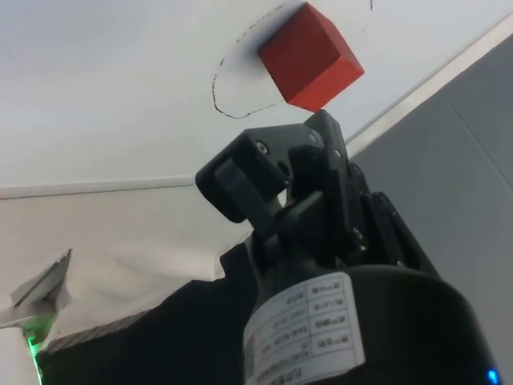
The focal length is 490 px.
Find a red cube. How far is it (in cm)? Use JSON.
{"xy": [310, 63], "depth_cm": 34.3}
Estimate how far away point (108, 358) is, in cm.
110.9
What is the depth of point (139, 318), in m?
1.092
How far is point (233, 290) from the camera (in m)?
1.005
